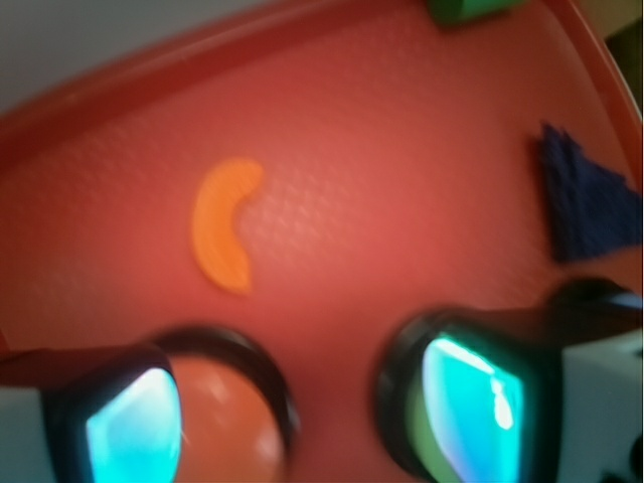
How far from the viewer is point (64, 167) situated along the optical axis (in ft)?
0.47

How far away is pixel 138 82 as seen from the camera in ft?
0.47

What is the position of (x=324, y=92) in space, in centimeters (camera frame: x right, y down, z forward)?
(0.9, -7.8, 16.7)

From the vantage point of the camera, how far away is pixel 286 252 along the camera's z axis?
159 mm

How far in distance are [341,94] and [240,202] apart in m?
0.08

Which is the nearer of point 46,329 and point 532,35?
point 46,329

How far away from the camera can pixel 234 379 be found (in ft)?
0.40

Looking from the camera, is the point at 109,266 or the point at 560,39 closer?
the point at 109,266

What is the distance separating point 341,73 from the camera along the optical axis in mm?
169

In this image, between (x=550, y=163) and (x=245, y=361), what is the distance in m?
0.19

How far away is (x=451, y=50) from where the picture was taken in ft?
0.60

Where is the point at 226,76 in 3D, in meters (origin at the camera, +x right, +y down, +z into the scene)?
(-0.039, -0.083, 0.159)

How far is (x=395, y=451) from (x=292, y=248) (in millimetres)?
105

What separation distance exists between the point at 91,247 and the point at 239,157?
78 millimetres

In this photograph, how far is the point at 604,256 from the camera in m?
0.18

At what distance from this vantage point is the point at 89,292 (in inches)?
5.62
